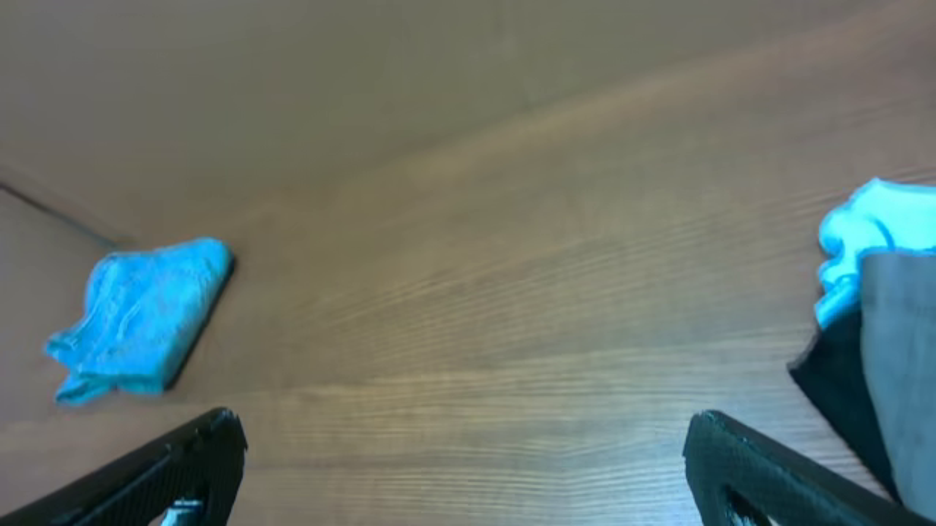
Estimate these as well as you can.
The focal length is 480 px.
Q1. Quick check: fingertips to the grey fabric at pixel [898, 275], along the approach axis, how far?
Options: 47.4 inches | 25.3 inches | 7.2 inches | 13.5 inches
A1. 7.2 inches

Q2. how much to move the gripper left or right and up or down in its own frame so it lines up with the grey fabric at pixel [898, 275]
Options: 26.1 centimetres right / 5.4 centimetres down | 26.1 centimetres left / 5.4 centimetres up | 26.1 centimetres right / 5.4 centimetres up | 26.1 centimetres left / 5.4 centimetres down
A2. 26.1 centimetres right / 5.4 centimetres down

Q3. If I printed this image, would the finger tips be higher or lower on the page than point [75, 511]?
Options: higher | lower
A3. higher

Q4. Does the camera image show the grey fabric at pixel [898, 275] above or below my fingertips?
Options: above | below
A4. above

